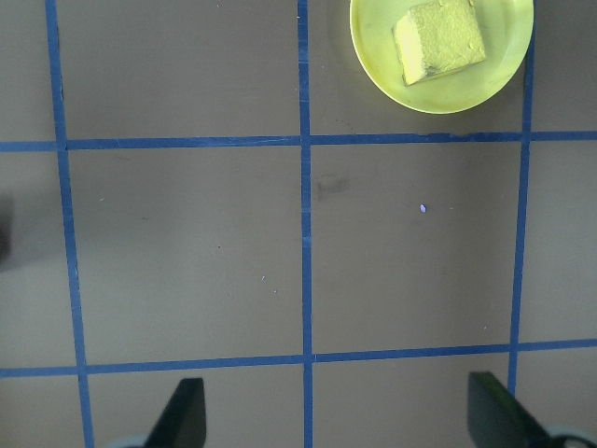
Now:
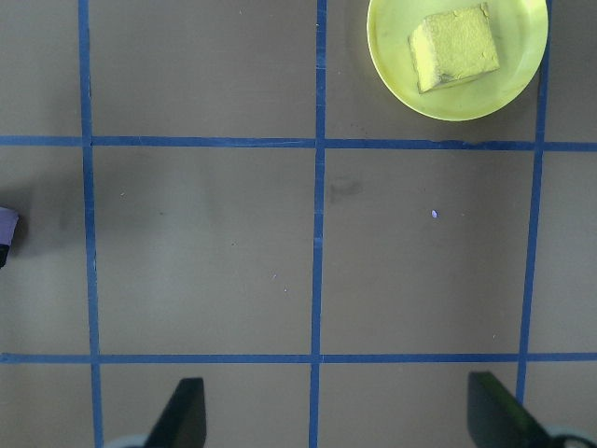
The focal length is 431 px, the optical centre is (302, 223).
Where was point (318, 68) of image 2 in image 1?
[301, 62]
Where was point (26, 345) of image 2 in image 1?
[9, 359]
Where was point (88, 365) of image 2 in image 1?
[74, 376]
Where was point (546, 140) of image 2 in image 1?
[532, 130]
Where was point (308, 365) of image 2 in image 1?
[301, 365]
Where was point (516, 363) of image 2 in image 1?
[507, 353]
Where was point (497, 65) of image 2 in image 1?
[484, 56]
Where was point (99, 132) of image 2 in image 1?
[73, 135]
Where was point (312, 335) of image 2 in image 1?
[304, 335]
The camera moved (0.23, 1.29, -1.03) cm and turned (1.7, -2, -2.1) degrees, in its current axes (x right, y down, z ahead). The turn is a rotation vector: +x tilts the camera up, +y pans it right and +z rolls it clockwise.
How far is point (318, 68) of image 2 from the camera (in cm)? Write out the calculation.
Same point in image 1: (301, 62)
Lens distortion: small
Corrected for the turn = (301, 62) rotated by (-1.7, 2, 2.1) degrees = (322, 77)
Disparity in y = 77 − 68 = 9 px, too small to triangulate
Estimated depth ≈ 45.2 cm
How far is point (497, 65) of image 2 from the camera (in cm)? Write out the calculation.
Same point in image 1: (484, 56)
Lens distortion: small
Corrected for the turn = (484, 56) rotated by (-1.7, 2, 2.1) degrees = (506, 75)
Disparity in y = 75 − 65 = 10 px
Pixels from centre = 75 − 223 = -148 px
Depth = (focal length × move down − pixels from centre × move ahead) ÷ disparity = (431 × 1.29 − (-148) × (-1.03)) ÷ 10 = (555.99 − 152.44) ÷ 10 = 403.55 ÷ 10 = 40.4 cm
